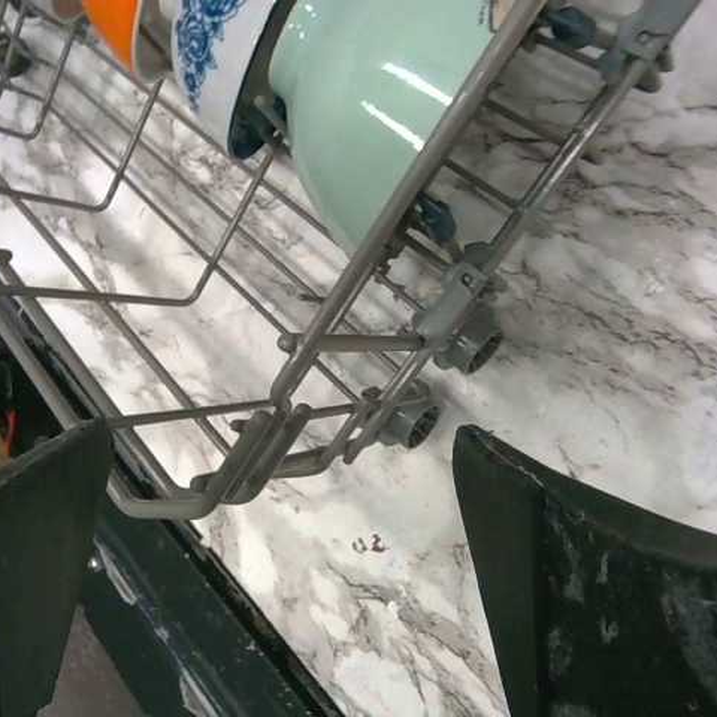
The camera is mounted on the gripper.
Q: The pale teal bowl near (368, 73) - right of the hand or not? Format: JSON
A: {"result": true}
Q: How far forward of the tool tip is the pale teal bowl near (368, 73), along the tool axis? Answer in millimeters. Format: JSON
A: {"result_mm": 86}
